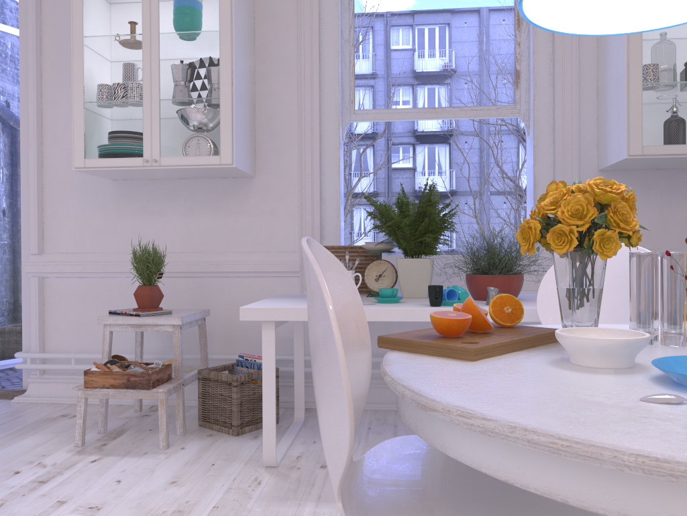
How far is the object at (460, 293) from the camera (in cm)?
225.3
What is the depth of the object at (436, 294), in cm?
219.1
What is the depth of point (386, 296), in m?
2.352
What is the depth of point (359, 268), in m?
2.873
